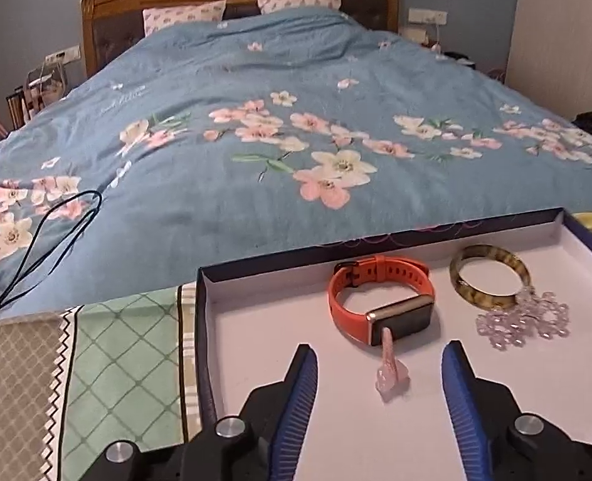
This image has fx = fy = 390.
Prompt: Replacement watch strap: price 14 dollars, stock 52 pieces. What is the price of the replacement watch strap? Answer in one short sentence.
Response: The replacement watch strap costs 14 dollars.

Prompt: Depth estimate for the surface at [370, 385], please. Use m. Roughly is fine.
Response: ~0.20 m.

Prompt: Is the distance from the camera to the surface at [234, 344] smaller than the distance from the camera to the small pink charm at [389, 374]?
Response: No.

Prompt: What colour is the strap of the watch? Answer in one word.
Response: Orange

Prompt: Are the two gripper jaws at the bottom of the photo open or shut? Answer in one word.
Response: Open

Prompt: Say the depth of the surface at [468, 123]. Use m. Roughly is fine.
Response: ~0.79 m.

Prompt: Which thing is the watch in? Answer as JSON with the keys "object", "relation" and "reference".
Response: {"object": "watch", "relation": "in", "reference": "shallow white box with dark edges"}

